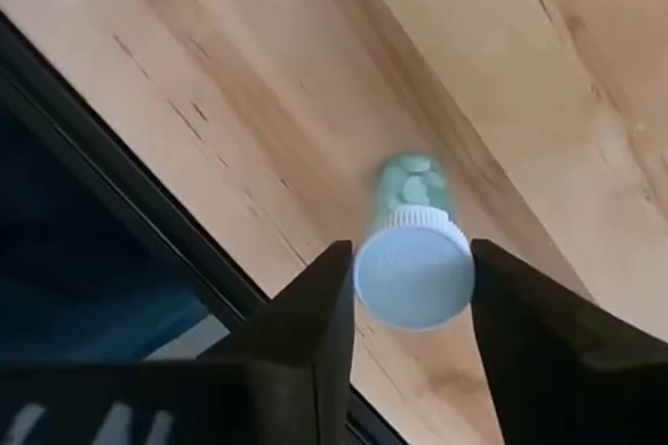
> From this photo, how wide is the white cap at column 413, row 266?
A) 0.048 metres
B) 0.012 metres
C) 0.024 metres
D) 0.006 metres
C)
